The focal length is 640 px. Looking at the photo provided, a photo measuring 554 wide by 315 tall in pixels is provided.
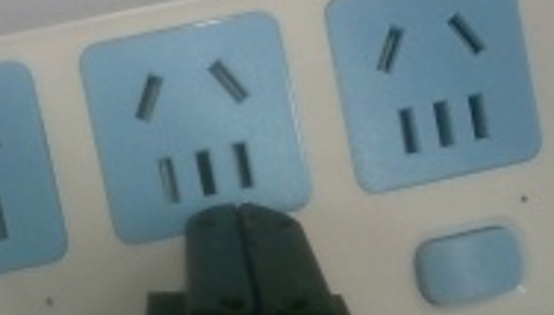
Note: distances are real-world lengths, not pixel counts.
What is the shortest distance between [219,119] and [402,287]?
4.2 centimetres

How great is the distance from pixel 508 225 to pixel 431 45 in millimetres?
34

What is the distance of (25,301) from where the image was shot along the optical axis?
0.10 meters

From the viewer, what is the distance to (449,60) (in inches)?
4.59

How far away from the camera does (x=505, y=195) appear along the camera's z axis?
0.12 meters

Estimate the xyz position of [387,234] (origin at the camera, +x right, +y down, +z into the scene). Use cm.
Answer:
(1.8, 1.3, 11.3)

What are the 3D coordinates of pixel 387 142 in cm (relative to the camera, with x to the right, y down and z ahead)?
(1.8, -0.2, 11.3)

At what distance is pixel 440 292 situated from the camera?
11.3 centimetres

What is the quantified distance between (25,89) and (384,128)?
0.199ft

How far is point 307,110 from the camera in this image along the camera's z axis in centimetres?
11.1

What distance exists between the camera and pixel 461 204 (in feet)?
0.38

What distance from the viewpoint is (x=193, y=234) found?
0.330 feet

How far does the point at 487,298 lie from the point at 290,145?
0.04 m

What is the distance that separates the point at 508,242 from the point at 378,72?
0.121 feet

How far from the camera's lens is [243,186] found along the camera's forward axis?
0.11 m

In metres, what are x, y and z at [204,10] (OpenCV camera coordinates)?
(-0.012, -0.025, 0.110)

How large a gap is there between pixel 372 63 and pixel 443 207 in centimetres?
2.7

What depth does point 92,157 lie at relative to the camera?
0.10m
